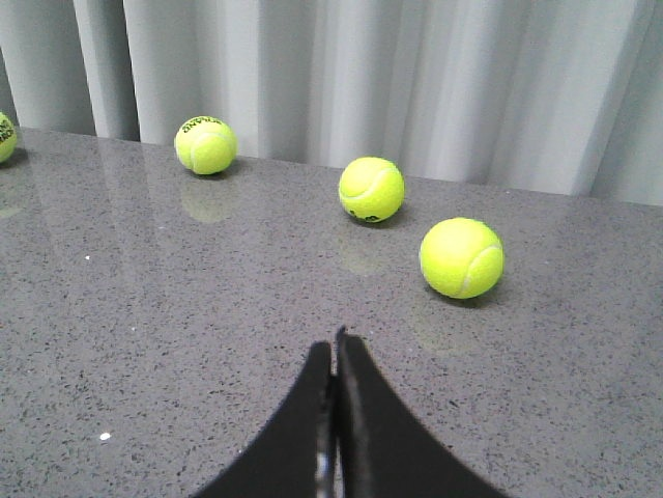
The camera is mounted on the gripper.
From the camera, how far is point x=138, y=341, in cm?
36.3 centimetres
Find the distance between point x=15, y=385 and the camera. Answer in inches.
12.7 inches
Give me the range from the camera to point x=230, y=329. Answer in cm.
37.9 centimetres
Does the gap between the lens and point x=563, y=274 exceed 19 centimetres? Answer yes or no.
yes
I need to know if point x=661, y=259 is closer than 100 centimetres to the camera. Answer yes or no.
yes
